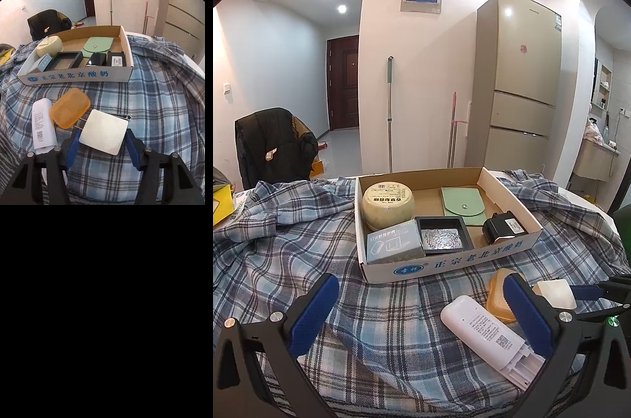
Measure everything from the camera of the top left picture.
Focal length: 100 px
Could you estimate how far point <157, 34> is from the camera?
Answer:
Its depth is about 919mm.
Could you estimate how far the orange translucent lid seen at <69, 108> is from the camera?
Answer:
Its depth is about 128mm.
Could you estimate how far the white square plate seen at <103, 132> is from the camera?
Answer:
Its depth is about 106mm.
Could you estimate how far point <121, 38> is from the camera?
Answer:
Its depth is about 211mm.
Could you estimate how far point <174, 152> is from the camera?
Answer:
Its depth is about 60mm.
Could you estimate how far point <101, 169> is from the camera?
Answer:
Its depth is about 105mm.
